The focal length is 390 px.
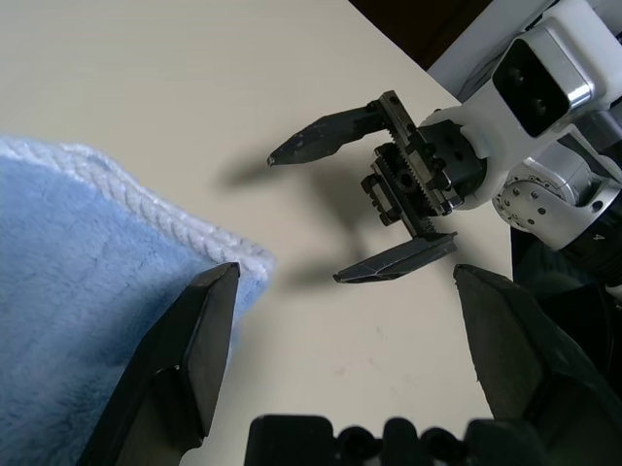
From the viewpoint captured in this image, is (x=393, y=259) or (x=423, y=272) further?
(x=423, y=272)

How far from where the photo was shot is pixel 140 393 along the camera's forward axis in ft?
0.22

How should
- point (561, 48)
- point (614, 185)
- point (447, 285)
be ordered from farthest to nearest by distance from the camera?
point (447, 285) → point (614, 185) → point (561, 48)

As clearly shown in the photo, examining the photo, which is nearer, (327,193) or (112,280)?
(112,280)

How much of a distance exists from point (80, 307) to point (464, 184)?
215 mm

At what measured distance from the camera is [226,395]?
198 millimetres

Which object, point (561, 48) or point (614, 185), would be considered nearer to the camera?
point (561, 48)

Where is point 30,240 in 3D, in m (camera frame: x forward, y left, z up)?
(0.168, 0.123, -0.002)

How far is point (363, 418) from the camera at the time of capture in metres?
0.23

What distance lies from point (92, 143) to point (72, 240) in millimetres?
75

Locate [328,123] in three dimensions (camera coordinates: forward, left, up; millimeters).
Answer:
(227, -10, 67)

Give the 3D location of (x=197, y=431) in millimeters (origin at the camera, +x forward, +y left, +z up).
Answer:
(83, 24, -42)

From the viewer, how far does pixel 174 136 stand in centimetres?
26.1

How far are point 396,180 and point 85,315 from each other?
0.642 ft

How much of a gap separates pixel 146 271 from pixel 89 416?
2.63 inches

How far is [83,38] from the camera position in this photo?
25.8 centimetres

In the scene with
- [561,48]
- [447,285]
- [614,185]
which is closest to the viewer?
[561,48]

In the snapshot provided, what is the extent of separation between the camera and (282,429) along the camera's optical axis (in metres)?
0.06

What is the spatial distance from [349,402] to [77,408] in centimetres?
14.8

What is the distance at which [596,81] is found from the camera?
0.555 ft

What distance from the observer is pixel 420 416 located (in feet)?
0.86

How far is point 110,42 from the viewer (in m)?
0.27

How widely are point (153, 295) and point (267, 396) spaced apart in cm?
8.2
